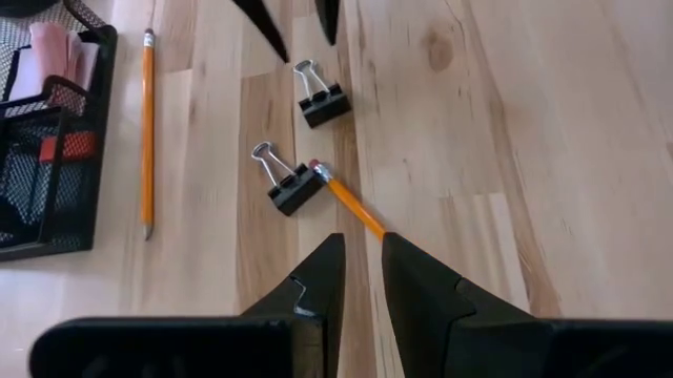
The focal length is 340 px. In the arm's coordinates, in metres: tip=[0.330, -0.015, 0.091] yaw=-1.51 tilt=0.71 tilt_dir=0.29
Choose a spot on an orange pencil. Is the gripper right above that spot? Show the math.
Orange pencil: pixel (352, 202)
Spot straight below the gripper: (390, 279)
Error right in the image ≈ -0.021 m
Error up in the image ≈ 0.048 m
Image right, in the arm's axes = (cos(yaw), sin(yaw)) = (cos(-1.51), sin(-1.51)) = (0.061, -0.998)
Image up, in the arm's axes = (-sin(yaw), cos(yaw)) = (0.998, 0.061)
Move = error right · image right + error up · image up = -0.021 · (0.061, -0.998) + 0.048 · (0.998, 0.061) = (0.047, 0.024) m
Goal = tip + move = (0.330, -0.015) + (0.047, 0.024) = (0.377, 0.009) m
Length of the move = √(0.047² + 0.024²) = 0.053 m
Lined up (within 0.02 m)? 0.053 ≥ 0.02, so no
